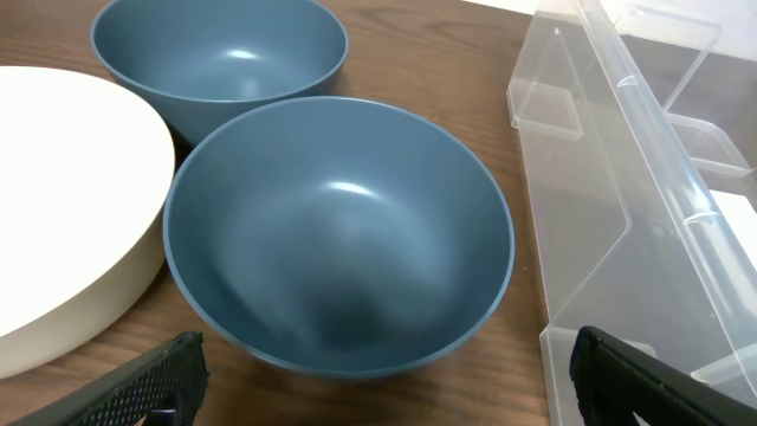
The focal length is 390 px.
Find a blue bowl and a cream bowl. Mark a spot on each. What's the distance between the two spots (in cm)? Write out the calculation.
Blue bowl: at (337, 231), depth ≈ 25.4 cm
Cream bowl: at (59, 201), depth ≈ 23.4 cm
Offset across the image ≈ 17.1 cm
Depth offset = 25.4 - 23.4 = 2.0 cm
Total distance = √(offset across the image² + depth offset²) = √(17.1² + 2.0²) = 17.2 cm
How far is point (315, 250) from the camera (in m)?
0.243
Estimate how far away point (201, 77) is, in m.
0.330
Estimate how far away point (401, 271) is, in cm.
24.4
